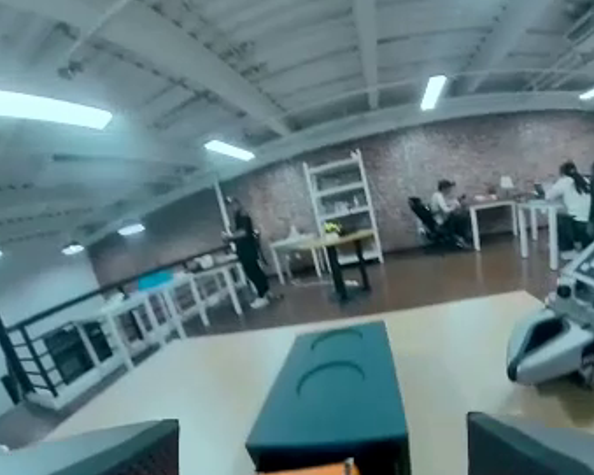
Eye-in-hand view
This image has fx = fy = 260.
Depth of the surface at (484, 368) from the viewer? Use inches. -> Approximately 11.1 inches.
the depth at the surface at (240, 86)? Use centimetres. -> The depth is 282.0 centimetres.
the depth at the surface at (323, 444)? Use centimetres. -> Roughly 17.0 centimetres.
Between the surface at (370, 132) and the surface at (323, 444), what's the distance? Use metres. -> The distance is about 4.791 metres.
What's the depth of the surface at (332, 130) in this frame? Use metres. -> Approximately 4.516 metres.
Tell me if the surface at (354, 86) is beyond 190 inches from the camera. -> no
